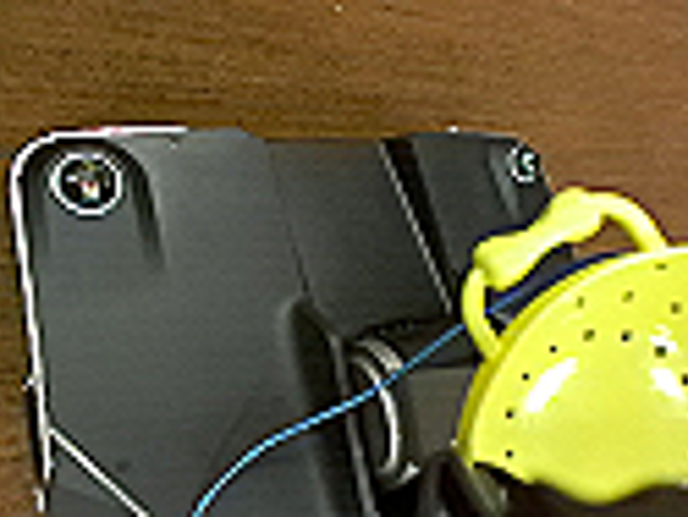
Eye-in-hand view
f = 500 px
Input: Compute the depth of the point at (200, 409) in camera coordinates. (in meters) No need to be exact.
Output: about 0.42 meters
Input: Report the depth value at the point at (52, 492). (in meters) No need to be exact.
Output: about 0.39 meters
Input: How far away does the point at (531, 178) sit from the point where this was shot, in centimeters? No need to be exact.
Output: about 69 centimeters
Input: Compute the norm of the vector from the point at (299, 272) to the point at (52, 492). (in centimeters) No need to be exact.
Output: about 26 centimeters
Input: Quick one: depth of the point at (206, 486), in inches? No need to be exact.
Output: about 16 inches
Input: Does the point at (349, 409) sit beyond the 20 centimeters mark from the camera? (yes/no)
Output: yes
